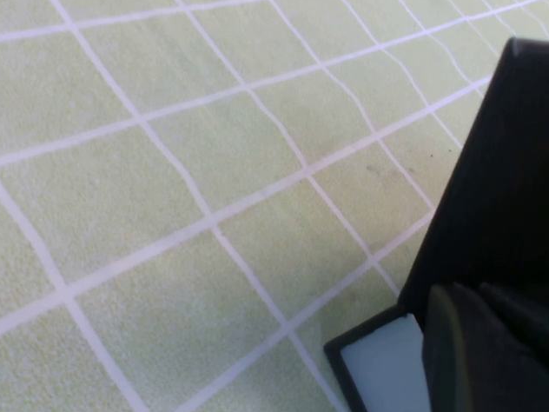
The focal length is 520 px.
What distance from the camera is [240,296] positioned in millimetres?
152

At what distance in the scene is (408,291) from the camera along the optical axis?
133mm

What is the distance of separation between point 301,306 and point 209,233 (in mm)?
36

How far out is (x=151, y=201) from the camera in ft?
0.502

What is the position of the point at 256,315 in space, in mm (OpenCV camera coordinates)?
(-5, 32, 151)

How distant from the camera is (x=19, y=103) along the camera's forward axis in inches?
5.89

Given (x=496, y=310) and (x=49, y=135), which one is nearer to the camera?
(x=496, y=310)

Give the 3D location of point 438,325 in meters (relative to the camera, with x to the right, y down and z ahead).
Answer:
(0.032, 0.024, 0.104)

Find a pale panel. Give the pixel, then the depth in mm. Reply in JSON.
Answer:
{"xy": [377, 371], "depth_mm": 146}

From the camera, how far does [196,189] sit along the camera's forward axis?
163 millimetres

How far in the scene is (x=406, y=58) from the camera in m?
0.266

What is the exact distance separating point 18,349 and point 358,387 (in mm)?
90

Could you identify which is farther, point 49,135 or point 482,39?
point 482,39

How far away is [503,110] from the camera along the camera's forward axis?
0.358ft

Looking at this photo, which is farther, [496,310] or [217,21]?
[217,21]

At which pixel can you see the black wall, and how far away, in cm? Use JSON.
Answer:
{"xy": [499, 170], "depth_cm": 11.4}

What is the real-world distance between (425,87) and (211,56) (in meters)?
0.117

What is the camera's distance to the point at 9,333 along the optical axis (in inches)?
4.72

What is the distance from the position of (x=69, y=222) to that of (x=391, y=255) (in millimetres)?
111
